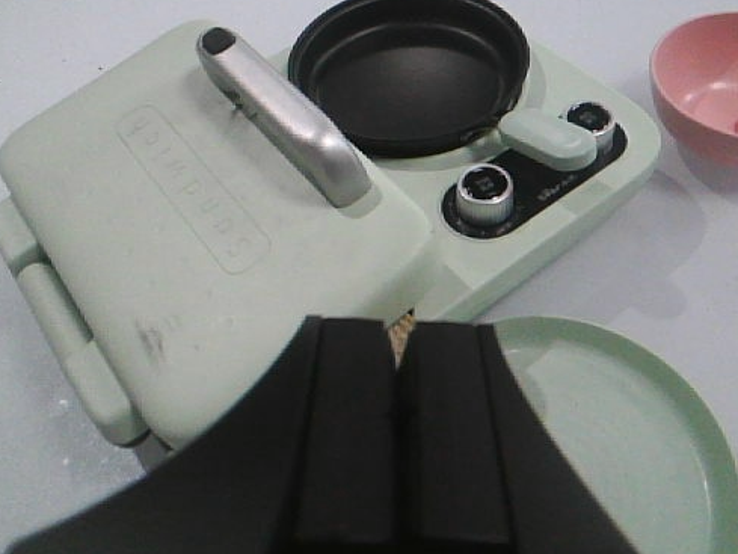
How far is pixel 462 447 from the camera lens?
0.282 ft

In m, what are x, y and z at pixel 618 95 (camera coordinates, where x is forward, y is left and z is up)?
(0.479, -0.166, 0.120)

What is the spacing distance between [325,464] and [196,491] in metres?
0.014

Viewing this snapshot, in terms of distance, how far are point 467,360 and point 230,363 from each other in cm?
25.5

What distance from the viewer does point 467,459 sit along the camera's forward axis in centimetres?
8.4

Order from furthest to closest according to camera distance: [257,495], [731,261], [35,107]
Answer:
[35,107] > [731,261] > [257,495]

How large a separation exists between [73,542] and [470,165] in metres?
0.410

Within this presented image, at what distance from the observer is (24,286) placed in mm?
421

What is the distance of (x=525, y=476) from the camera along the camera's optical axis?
0.269ft

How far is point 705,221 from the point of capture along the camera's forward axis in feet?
1.600

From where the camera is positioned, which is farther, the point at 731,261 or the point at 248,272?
the point at 731,261

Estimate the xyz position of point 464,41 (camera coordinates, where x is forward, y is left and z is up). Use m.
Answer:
(0.531, -0.070, 0.173)

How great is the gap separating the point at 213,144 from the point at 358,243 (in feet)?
0.373

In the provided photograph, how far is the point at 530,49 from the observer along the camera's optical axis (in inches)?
20.27

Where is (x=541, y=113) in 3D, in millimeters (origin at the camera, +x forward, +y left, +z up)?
(424, -101, 95)

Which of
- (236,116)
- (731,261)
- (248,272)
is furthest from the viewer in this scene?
(731,261)

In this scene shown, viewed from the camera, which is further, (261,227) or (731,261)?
(731,261)

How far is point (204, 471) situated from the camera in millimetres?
78

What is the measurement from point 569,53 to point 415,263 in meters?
0.331

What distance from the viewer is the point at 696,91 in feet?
1.748

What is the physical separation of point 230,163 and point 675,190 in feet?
1.002

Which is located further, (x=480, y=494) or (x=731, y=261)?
(x=731, y=261)

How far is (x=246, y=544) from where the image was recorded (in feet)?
0.222
